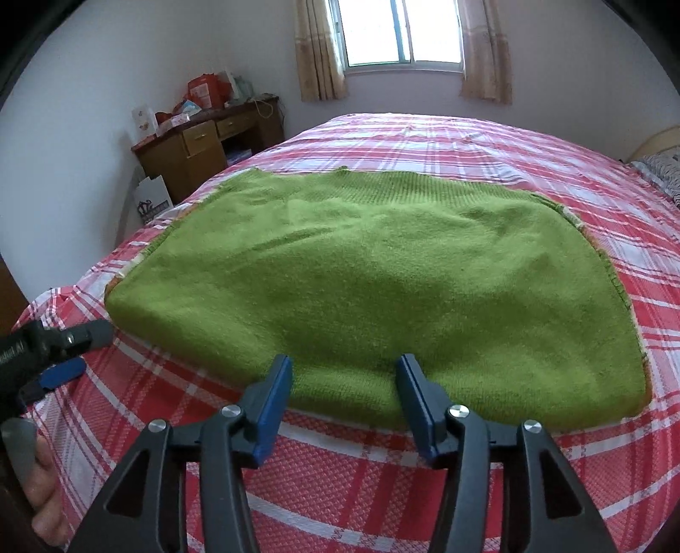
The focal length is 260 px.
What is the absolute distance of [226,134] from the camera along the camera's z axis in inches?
55.66

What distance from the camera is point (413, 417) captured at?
8.4 cm

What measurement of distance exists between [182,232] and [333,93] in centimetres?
201.3

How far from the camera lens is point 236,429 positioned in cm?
6.9

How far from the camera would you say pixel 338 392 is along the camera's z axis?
11.6 centimetres

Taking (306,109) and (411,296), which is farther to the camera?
(306,109)

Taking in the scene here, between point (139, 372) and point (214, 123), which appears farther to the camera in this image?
point (214, 123)

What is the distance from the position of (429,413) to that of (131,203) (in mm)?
2039

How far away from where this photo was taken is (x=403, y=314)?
134 millimetres

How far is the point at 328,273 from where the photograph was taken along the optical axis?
0.523 feet

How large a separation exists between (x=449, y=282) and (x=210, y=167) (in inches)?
66.68

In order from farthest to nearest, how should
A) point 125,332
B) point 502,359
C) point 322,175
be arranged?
1. point 322,175
2. point 125,332
3. point 502,359

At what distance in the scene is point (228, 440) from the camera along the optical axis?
0.203 ft

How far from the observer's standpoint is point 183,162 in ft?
3.948

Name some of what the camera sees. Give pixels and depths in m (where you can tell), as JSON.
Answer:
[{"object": "pillow", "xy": [663, 166]}, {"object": "wooden desk", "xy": [204, 144], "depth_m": 1.257}, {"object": "red plaid bed", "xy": [467, 141], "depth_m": 0.483}, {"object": "white paper bag", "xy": [151, 197], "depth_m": 1.337}, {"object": "folded green knit garment", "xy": [382, 280], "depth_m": 0.148}]

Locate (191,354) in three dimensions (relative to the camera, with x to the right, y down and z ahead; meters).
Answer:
(-0.090, 0.038, 0.135)

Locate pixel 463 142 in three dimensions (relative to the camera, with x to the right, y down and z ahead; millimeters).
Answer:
(276, -338, 476)

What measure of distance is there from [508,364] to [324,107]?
228.3cm
